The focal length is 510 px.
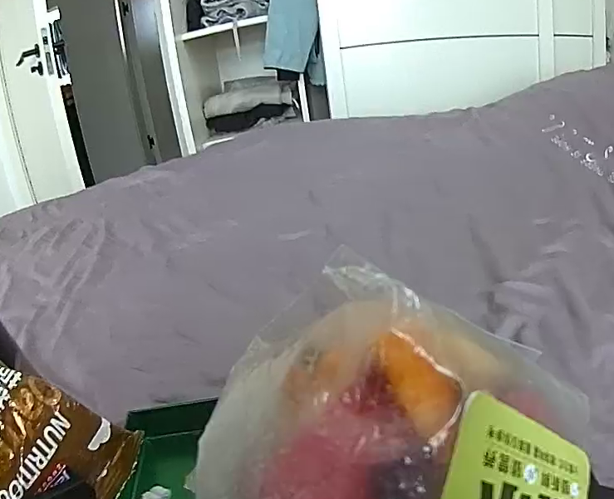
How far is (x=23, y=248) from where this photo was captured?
36.19 inches

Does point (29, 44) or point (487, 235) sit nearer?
point (487, 235)

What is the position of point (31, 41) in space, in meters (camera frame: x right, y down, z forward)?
(-0.960, -0.713, 1.453)

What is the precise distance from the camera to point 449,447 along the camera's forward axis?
66 mm

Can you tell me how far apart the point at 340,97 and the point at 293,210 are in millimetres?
871

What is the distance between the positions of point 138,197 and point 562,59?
1.32 metres

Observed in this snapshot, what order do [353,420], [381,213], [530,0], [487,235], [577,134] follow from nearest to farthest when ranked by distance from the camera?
[353,420] → [487,235] → [381,213] → [577,134] → [530,0]

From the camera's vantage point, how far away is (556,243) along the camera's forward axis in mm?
507

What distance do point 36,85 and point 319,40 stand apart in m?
0.97

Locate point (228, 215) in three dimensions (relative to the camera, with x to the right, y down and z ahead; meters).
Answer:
(-0.121, -0.053, 0.777)

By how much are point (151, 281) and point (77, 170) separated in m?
1.21

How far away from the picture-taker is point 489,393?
0.07m

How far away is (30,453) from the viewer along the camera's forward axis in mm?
144

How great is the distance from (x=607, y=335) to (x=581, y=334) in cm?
2.3

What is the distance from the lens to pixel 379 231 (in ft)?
2.04

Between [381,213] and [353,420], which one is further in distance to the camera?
[381,213]

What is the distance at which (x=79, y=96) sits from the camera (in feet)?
10.33

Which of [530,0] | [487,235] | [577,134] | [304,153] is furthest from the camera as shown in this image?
[530,0]

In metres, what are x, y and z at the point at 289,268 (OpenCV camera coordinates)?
(-0.020, 0.021, 0.582)

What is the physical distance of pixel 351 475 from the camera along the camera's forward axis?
0.219 feet

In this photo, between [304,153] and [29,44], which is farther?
[29,44]

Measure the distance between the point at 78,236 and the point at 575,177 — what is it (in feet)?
2.75

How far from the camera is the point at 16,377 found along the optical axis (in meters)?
0.15
